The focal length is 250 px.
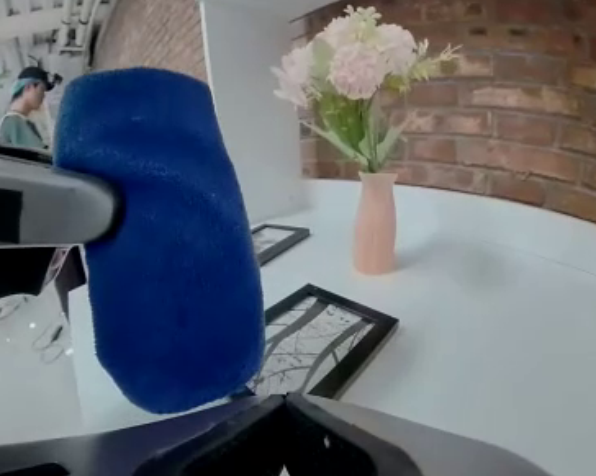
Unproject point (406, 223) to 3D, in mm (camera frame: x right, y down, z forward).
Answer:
(232, -35, 511)

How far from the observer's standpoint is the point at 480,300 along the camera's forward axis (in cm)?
24.6

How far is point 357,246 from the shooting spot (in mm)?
323

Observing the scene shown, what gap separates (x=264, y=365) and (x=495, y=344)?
212 mm

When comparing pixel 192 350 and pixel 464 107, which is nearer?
pixel 192 350

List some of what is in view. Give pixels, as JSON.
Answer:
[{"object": "brick wall", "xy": [521, 56]}]

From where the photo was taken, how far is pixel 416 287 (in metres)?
0.28

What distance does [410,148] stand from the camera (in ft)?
1.75

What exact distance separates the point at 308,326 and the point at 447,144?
48.9 cm

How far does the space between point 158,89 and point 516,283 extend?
41.7 cm

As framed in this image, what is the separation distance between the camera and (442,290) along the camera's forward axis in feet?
0.89

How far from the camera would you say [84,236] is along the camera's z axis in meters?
0.09

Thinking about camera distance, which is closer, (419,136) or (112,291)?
(112,291)

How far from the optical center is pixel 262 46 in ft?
1.67

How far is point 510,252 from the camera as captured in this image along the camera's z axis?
35.4cm

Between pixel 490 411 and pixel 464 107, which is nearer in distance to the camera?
pixel 490 411

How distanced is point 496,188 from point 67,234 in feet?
2.03

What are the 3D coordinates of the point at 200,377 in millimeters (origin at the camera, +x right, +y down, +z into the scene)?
(-51, 72, 111)
